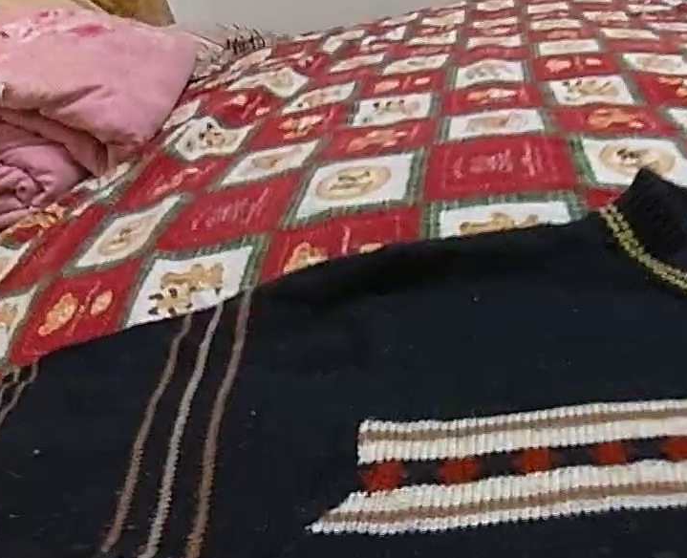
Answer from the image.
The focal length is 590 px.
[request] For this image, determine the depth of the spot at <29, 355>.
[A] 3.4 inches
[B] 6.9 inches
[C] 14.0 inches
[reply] [C]
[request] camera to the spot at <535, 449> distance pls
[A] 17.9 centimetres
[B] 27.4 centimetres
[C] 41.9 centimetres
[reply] [A]
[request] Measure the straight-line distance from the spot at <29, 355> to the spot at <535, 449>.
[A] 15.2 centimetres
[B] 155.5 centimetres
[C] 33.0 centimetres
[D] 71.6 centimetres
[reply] [C]
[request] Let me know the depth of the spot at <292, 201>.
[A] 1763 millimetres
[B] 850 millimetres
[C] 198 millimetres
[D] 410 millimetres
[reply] [D]
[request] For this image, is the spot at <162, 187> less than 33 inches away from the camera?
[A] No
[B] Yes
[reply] [B]
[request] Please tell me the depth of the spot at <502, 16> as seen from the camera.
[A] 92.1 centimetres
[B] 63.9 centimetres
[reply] [A]
